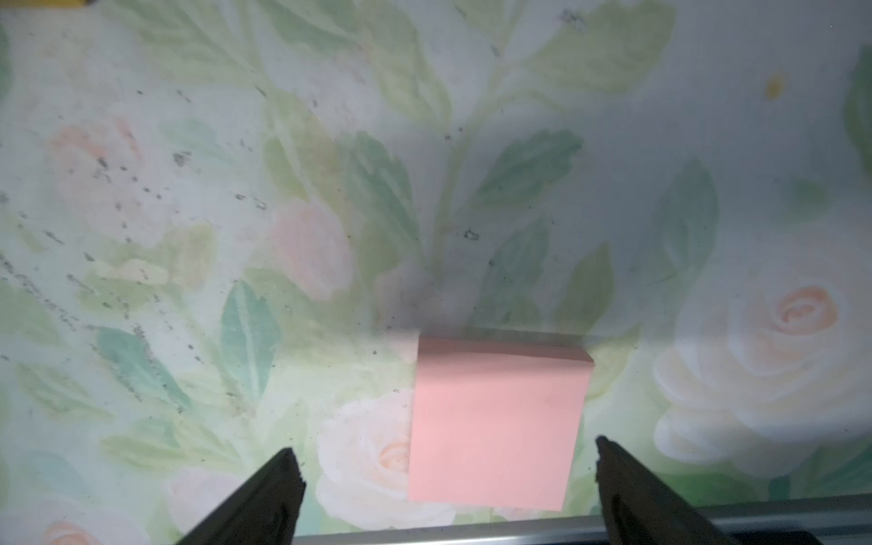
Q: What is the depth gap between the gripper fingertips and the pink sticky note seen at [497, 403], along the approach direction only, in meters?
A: Approx. 0.038 m.
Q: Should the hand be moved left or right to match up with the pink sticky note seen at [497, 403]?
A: Right, no doubt.
